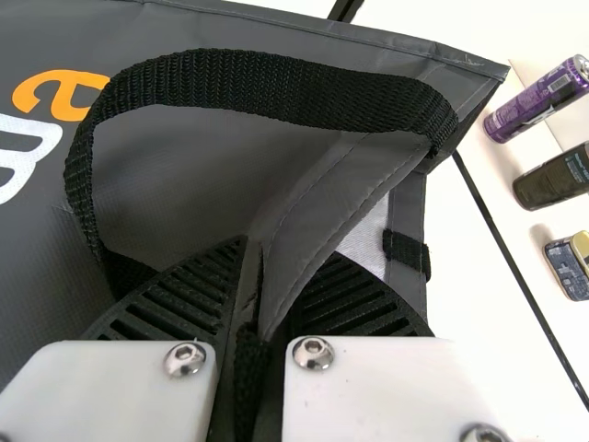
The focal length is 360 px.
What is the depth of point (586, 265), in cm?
52.2
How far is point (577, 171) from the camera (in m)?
0.51
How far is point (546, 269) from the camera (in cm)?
55.6
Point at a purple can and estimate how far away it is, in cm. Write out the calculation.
Pixel: (565, 83)
Endpoints: (530, 86), (549, 115)
Span in pixels = sqrt((549 - 530)**2 + (115 - 86)**2) = 35 px
Physical span ~ 5.4 cm
Depth = focal length * physical span / span in pixels = 360 * 5.4 / 35 = 55.5 cm
